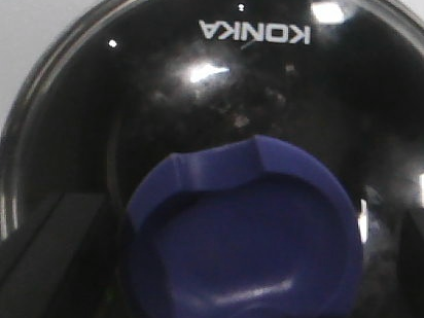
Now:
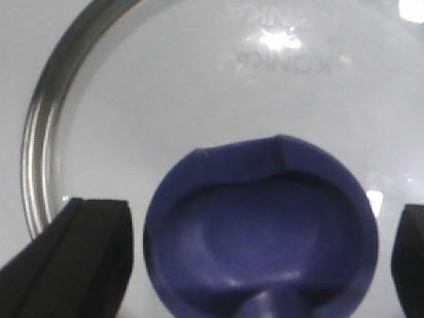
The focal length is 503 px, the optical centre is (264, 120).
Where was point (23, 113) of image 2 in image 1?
out of view
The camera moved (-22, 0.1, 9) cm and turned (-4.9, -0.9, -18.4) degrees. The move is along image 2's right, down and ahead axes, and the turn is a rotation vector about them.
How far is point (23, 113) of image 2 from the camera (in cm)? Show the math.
Same point in image 1: out of view, so can't triangulate
Depth by eye ≈ 19.0 cm
